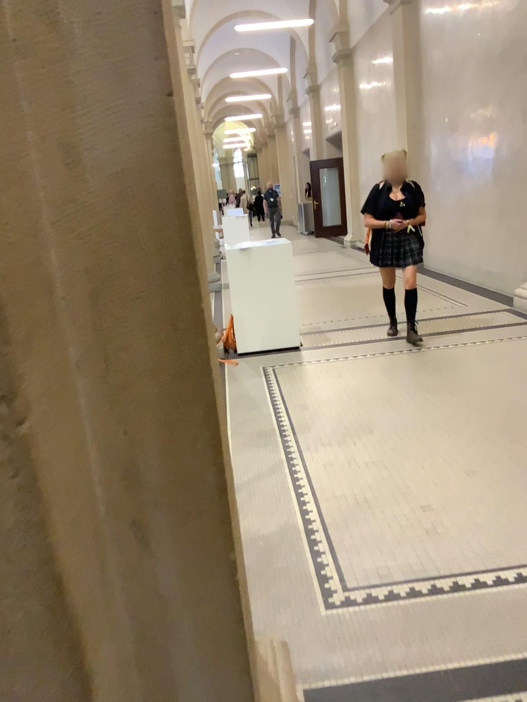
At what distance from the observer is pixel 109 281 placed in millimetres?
789

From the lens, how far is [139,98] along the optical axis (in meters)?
0.73

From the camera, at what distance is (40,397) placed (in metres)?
0.67

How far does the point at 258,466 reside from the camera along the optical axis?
10.5ft

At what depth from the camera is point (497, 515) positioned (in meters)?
2.51

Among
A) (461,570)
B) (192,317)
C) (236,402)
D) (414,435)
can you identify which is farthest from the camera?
(236,402)

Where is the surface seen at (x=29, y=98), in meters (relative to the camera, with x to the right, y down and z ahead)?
(-0.29, -0.31, 0.72)

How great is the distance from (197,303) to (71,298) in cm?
17

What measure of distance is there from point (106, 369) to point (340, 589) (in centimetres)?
168

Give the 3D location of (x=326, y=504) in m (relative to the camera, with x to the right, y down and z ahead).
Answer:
(0.30, 0.72, 2.74)

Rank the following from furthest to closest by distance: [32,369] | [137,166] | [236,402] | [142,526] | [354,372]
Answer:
[354,372] > [236,402] > [142,526] > [137,166] > [32,369]

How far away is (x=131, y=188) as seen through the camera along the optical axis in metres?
0.76

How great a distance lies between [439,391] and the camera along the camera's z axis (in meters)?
4.01

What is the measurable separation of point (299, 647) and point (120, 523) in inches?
50.8

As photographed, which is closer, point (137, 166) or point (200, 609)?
point (137, 166)

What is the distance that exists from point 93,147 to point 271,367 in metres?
4.23

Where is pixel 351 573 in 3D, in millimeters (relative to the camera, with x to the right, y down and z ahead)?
(340, 857, 2249)

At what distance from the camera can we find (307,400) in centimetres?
413

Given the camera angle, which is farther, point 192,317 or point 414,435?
point 414,435

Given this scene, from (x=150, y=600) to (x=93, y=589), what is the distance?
0.61 ft

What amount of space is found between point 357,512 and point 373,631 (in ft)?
2.38

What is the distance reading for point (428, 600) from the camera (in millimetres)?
2072

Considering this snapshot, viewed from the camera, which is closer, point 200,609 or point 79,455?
point 79,455
